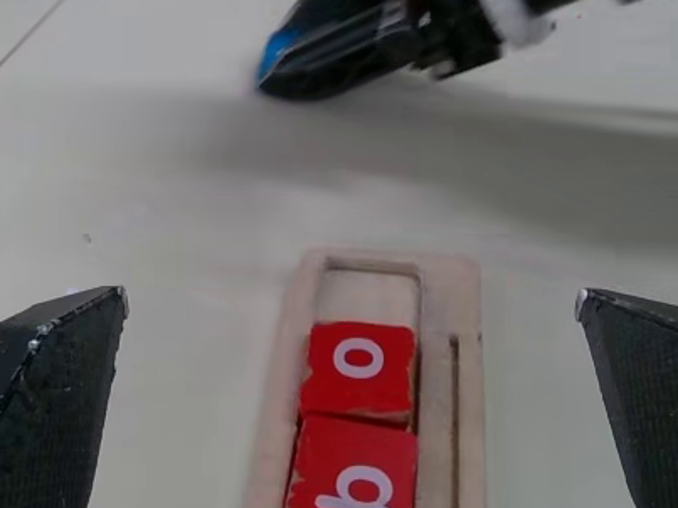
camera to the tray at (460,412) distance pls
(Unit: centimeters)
18.7 centimeters.
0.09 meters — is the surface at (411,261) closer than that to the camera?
No.
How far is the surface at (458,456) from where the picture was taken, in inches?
7.1 inches.
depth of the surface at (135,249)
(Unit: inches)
9.0 inches.
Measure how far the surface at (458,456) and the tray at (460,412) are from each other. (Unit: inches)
0.5 inches.
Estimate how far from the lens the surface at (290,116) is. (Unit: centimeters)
27.8 centimeters.
